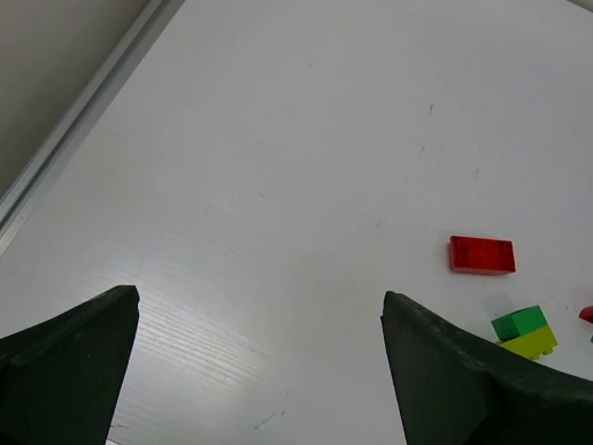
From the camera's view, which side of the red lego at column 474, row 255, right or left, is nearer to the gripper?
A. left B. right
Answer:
A.
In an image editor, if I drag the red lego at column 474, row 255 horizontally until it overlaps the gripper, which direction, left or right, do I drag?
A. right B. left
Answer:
B.
